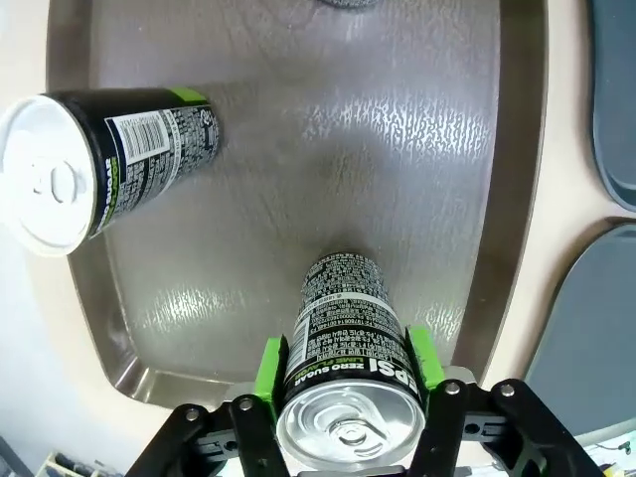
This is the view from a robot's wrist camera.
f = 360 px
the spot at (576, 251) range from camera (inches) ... 8.5
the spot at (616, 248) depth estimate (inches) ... 8.3
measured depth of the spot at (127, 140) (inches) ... 3.8
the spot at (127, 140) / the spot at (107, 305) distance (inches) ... 7.3
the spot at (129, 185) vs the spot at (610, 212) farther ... spot at (610, 212)
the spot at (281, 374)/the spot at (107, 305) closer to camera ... spot at (281, 374)
